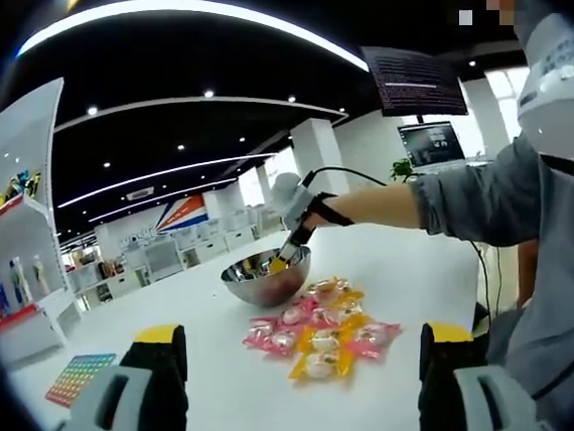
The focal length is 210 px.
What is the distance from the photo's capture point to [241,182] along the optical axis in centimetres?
637.0

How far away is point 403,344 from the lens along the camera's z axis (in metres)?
0.20

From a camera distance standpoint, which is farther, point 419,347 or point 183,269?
point 183,269

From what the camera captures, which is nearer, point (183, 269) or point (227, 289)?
point (227, 289)

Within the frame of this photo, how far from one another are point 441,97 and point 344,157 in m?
4.87

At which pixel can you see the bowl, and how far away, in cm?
(266, 276), 35.2 cm

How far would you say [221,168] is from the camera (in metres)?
6.15

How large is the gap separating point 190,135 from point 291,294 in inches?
172.62

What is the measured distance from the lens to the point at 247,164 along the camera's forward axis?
6.05 m

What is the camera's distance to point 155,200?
20.094 ft

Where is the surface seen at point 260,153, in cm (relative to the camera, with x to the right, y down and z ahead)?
(-76.8, -174.9, 581.9)

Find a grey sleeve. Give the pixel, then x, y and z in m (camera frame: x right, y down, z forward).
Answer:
(477, 197), at (0.279, -0.031, 0.219)

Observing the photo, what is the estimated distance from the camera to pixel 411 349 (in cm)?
18.3

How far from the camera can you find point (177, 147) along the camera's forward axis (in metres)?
4.10

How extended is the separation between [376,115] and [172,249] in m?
5.08

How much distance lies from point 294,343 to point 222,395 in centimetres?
12.8

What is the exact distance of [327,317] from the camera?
30.0 cm

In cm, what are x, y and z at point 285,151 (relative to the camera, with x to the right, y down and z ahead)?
(-5.9, -178.0, 574.9)

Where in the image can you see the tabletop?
(226,404)

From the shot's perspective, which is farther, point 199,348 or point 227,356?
point 199,348
